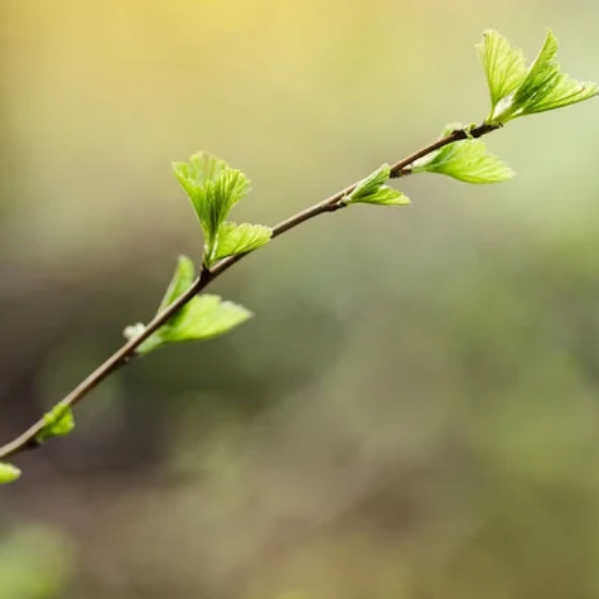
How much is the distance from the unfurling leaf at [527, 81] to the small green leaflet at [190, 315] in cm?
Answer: 6.9 cm.
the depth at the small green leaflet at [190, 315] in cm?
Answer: 20.5 cm.
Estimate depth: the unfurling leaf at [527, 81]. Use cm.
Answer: 18.6 cm.
